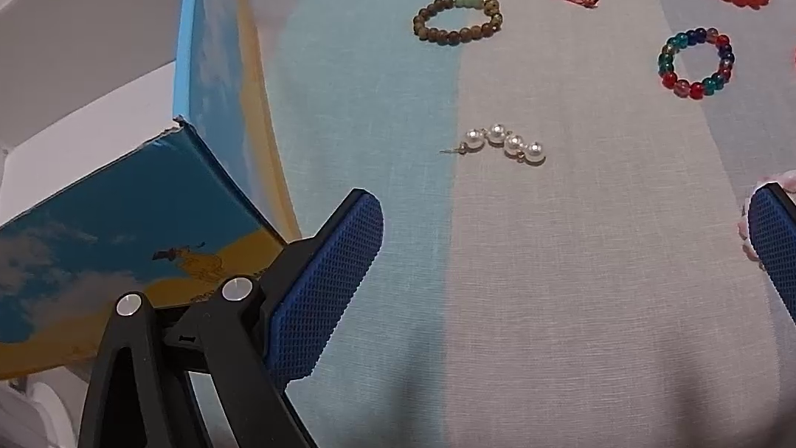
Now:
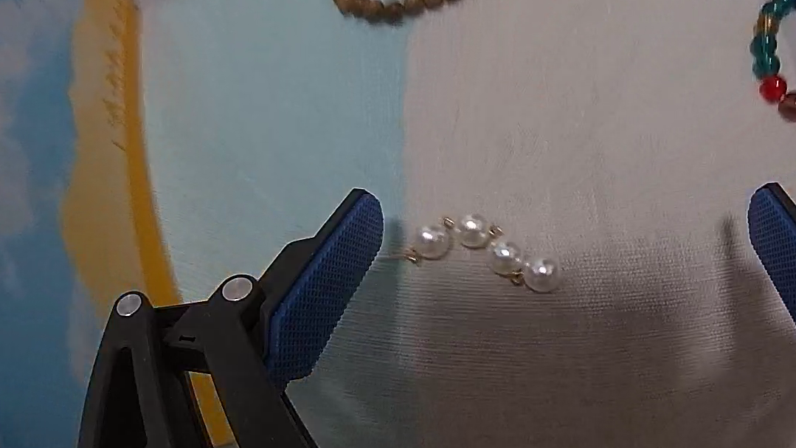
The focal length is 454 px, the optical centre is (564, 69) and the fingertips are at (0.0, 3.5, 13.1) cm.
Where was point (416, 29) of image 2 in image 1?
[465, 48]
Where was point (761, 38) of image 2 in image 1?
[664, 55]
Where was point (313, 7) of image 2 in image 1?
[400, 35]
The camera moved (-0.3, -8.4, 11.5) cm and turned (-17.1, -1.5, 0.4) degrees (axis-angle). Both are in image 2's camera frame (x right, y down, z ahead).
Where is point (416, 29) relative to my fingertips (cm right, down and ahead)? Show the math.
Match in image 1: (465, 48)
Lens distortion: small
With the camera's turn undone = (465, 48) rotated by (17.1, 1.5, -0.4) degrees = (471, -93)
Disparity in y = -93 - 29 = -122 px
Pixels from centre = -93 - 69 = -162 px
Depth = (focal length * move down - pixels from centre * move ahead) / disparity = (454 * (-8.4) - (-162) * 11.5) / (-122) = (-3813.6 - (-1863)) / (-122) = -1950.6 / (-122) = 16.0 cm
Right of the camera: about -5.4 cm
Down from the camera: about -1.5 cm
From the fingertips = (right, down, depth) - fingertips = (-5.4, -1.5, 16.0) - (0.0, 3.5, 13.1) = (-5.4, -5.0, 2.9) cm
Is that point where the fingertips would close? no
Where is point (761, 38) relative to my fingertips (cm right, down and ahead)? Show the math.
Match in image 1: (664, 55)
Lens distortion: small
With the camera's turn undone = (664, 55) rotated by (17.1, 1.5, -0.4) degrees = (682, -88)
Disparity in y = -88 - 38 = -126 px
Pixels from centre = -88 - 69 = -157 px
Depth = (focal length * move down - pixels from centre * move ahead) / disparity = (454 * (-8.4) - (-157) * 11.5) / (-126) = (-3813.6 - (-1805.5)) / (-126) = -2008.1 / (-126) = 15.9 cm
Right of the camera: about 7.4 cm
Down from the camera: about -1.2 cm
From the fingertips = (right, down, depth) - fingertips = (7.4, -1.2, 15.9) - (0.0, 3.5, 13.1) = (7.4, -4.7, 2.8) cm
Is that point where the fingertips would close? no
